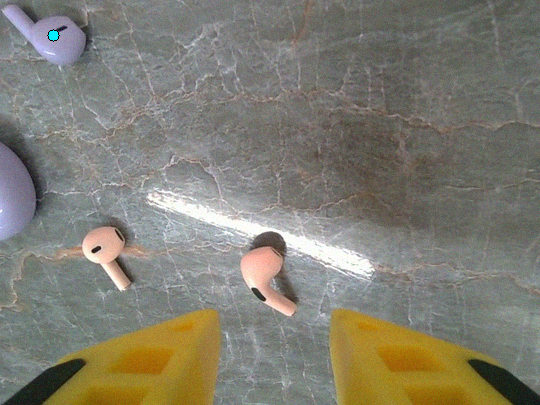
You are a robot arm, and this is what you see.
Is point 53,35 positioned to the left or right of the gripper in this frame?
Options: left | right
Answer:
left
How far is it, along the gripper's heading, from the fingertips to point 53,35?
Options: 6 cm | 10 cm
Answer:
6 cm
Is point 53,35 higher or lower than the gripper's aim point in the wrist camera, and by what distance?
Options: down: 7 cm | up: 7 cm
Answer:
up: 7 cm
